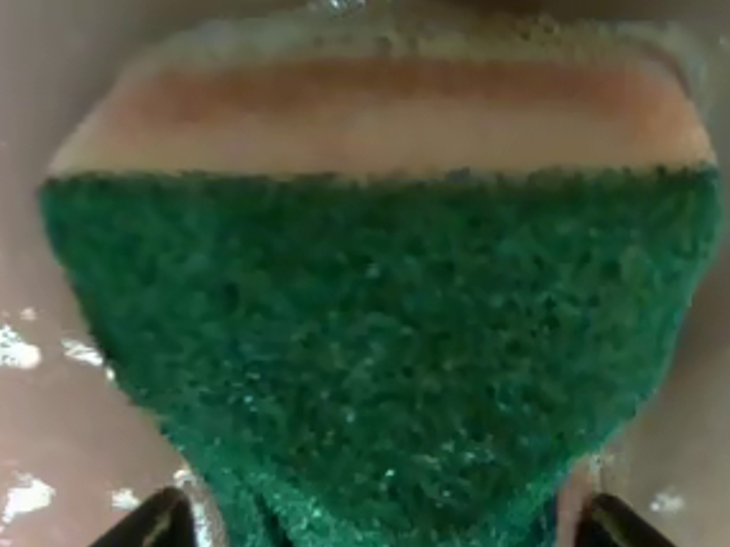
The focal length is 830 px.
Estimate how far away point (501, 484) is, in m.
0.080
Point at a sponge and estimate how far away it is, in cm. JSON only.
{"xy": [384, 200], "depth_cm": 6.8}
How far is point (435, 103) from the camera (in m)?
0.073
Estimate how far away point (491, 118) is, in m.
0.071
